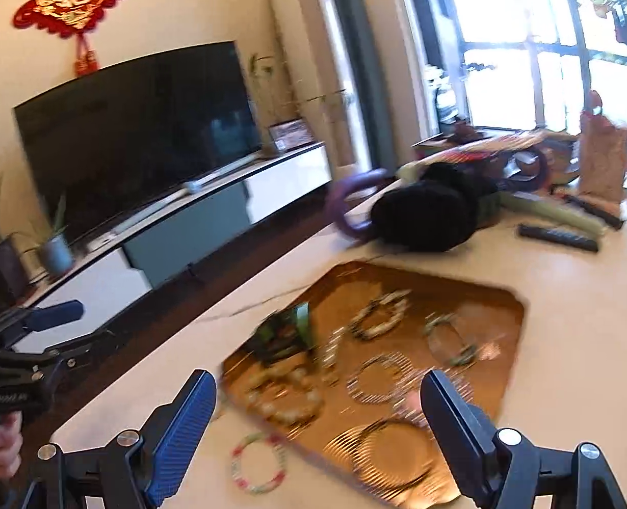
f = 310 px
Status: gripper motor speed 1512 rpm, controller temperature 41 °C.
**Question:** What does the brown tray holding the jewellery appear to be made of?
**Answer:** The tray appears to be made of wood.

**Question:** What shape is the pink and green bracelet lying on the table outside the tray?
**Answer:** A round ring

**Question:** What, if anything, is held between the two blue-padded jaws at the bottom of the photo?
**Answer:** The jaws are open and do not appear to be holding anything.

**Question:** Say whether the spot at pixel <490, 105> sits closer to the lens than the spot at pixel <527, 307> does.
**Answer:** No

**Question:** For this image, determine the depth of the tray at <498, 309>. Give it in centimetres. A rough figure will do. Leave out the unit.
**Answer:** 30

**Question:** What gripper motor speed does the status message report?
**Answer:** The reported gripper motor speed is 1512 rpm.

